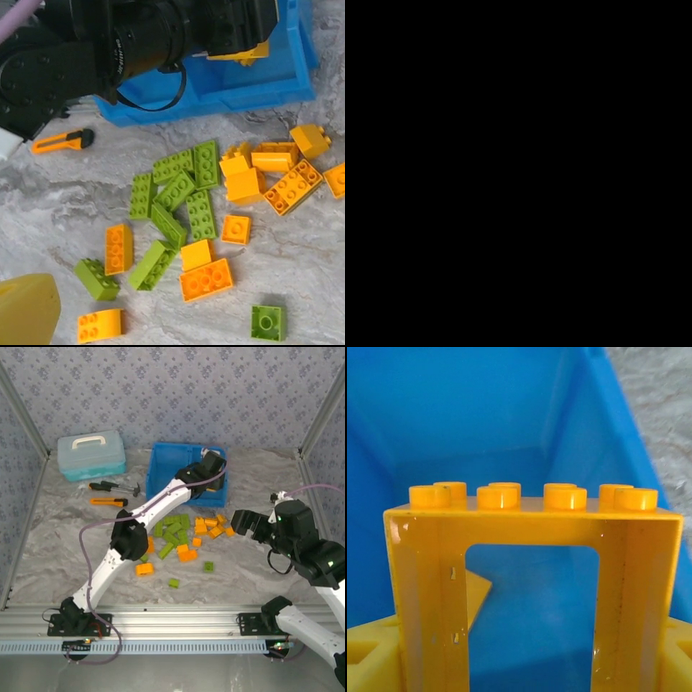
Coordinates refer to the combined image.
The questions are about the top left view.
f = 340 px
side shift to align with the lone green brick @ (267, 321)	Right: 4.6 cm
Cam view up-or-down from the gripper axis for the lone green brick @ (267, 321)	Down
